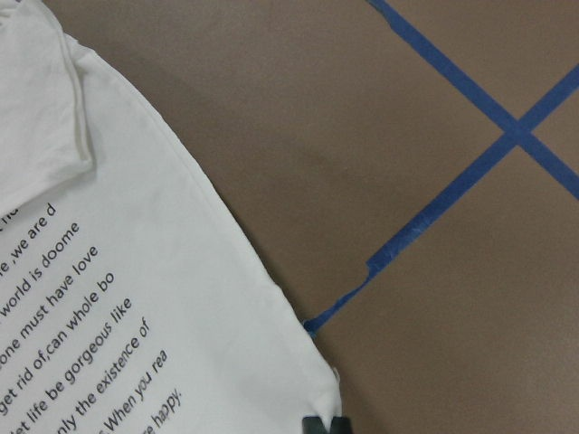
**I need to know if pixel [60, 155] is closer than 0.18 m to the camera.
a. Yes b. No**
b.

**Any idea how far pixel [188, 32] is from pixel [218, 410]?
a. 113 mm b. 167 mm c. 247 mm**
c.

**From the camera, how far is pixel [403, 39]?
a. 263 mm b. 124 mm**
a.

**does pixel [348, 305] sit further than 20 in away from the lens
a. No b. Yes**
a.

